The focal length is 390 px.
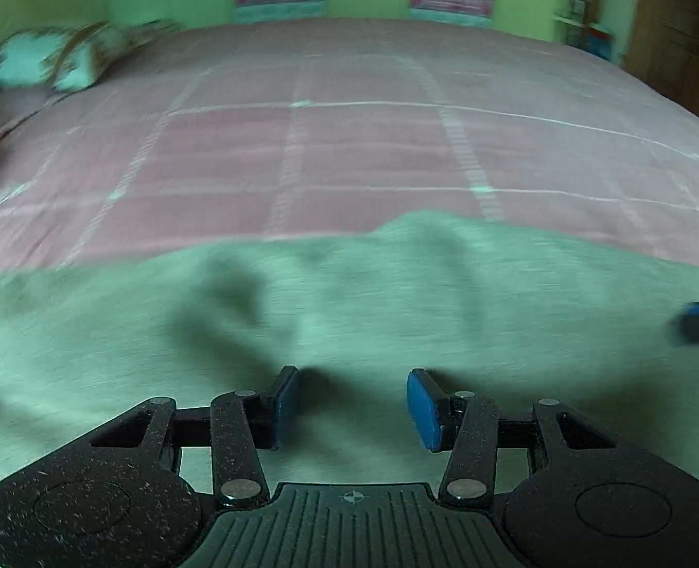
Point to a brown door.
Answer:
(679, 17)

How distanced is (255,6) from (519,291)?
1.695 m

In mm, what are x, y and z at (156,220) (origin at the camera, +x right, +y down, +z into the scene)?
(-136, -45, 246)

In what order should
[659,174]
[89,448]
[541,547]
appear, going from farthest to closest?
[659,174], [89,448], [541,547]

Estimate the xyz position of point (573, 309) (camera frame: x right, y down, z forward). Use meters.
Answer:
(0.120, 0.014, 0.183)

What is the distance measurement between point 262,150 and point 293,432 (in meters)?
0.247

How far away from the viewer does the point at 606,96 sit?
1.728ft

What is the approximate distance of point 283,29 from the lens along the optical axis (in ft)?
2.603

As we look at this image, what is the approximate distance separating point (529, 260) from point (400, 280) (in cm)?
8.1

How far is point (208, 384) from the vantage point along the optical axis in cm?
14.3

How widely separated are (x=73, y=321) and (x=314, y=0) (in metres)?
1.671

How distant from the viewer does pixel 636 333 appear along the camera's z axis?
16.9 cm

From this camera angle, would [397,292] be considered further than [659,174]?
No

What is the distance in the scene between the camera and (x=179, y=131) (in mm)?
339

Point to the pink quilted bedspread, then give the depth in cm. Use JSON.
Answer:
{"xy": [380, 146], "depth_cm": 31.6}

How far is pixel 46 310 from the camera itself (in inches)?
6.40

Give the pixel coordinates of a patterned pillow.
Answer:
[46,61]

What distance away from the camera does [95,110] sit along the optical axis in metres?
0.411

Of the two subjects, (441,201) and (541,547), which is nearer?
(541,547)

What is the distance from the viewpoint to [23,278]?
17.2 centimetres
